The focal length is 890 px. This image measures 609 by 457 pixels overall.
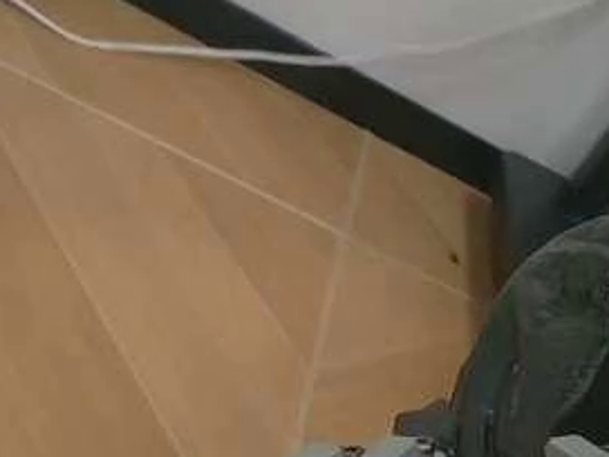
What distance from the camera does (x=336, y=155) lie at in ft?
3.240

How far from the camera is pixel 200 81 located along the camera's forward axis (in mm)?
974

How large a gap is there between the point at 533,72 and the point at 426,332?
366mm

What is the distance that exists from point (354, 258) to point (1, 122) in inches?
13.08

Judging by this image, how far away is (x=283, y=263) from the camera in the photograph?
0.800 metres

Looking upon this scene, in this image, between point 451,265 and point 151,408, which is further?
point 451,265

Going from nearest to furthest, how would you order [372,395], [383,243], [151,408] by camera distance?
[151,408]
[372,395]
[383,243]

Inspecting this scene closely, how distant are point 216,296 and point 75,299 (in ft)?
0.378

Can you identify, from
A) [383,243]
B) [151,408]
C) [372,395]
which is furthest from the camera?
[383,243]

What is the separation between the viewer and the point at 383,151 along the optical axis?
3.431 ft

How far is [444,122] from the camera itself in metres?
1.045

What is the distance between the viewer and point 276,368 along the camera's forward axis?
0.695 metres

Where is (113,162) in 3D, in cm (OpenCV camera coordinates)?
(-16.6, -5.8, 80.2)

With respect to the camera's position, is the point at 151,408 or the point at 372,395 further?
the point at 372,395

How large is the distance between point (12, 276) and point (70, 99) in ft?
0.810

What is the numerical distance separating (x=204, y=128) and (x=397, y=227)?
223 millimetres

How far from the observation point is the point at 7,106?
79.3 cm

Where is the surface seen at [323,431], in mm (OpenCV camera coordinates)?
(15, 151, 663)

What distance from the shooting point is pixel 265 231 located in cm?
82.3

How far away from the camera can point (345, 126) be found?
1.044 meters

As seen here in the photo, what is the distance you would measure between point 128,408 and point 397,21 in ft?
1.879

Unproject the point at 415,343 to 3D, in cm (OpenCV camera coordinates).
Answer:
(10.1, 10.5, 79.6)
